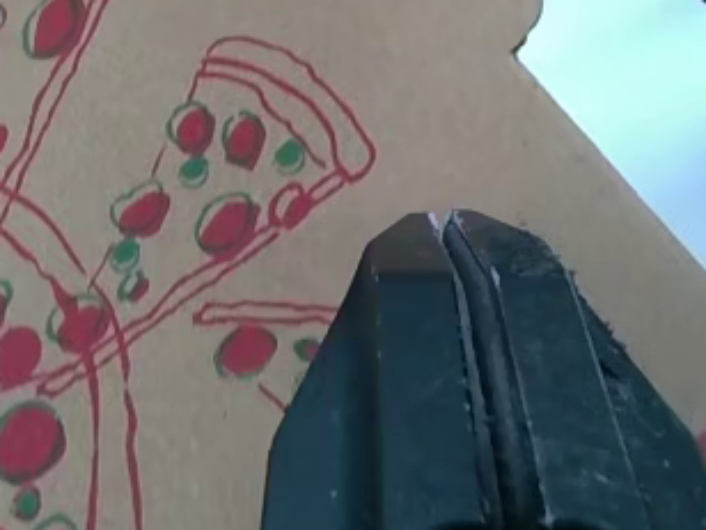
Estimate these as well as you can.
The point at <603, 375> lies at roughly 2.8 in from the camera.
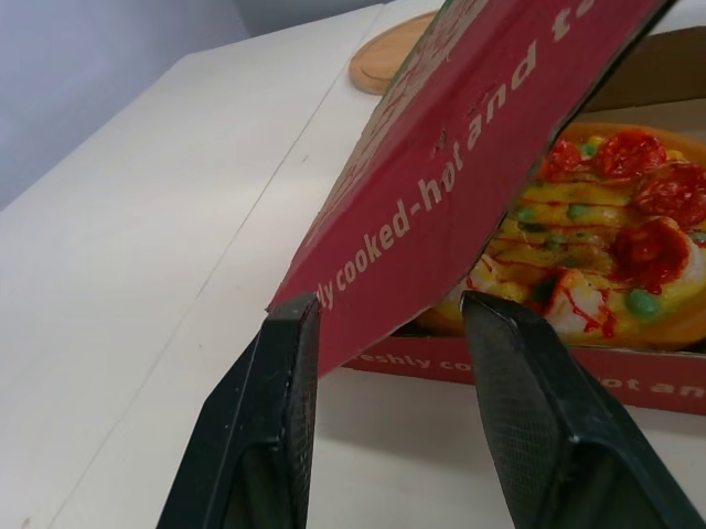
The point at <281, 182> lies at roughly 13.9 in from the camera.
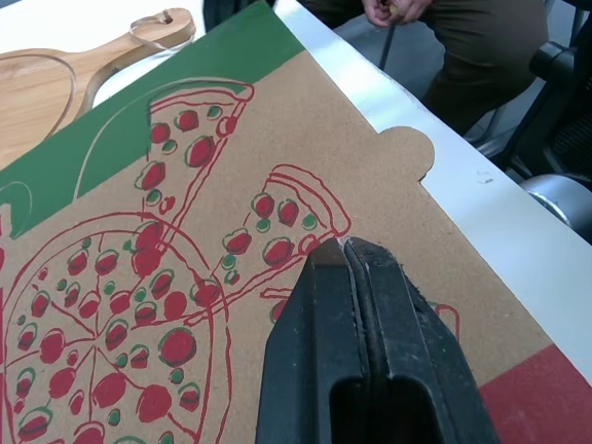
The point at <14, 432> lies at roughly 4.7 in from the camera.
